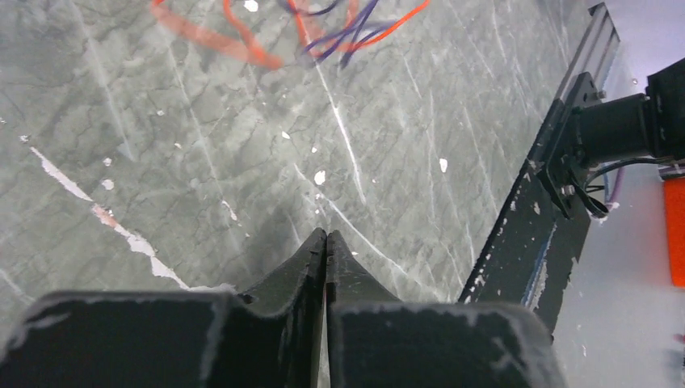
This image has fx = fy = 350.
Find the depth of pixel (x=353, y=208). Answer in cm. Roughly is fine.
Around 20 cm.
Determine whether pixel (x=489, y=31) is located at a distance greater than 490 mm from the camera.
No
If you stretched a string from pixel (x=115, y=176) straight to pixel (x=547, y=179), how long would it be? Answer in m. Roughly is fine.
That's roughly 0.35 m.
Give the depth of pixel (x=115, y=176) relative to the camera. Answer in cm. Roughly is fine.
Its depth is about 13 cm.
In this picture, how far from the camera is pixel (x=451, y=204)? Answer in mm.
It's 253 mm away.
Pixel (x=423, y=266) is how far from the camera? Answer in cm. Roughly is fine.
23 cm from the camera.
